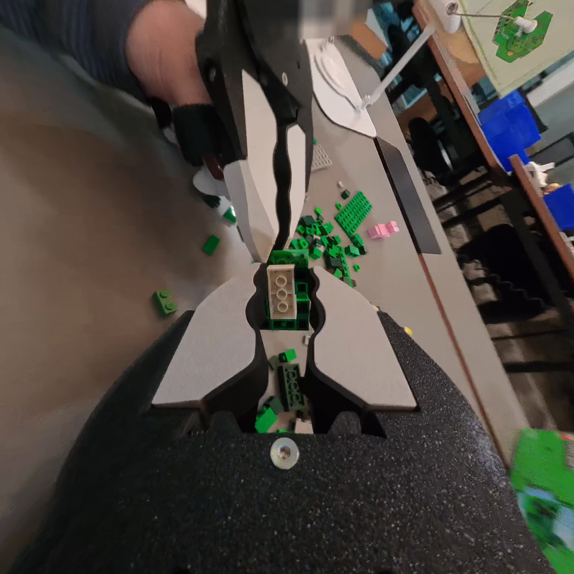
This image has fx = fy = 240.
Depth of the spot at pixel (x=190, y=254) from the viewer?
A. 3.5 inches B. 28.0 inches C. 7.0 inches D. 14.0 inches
C
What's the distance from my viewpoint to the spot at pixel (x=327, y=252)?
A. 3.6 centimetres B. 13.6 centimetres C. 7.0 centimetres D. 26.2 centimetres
D
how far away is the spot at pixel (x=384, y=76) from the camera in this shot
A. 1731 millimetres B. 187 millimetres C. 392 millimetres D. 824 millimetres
A
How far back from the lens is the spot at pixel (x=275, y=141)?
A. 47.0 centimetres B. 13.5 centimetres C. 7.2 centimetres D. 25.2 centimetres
B
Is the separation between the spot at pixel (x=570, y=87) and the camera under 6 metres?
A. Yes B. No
A
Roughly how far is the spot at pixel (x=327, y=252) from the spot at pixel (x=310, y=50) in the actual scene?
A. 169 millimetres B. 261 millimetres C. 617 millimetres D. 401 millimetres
D
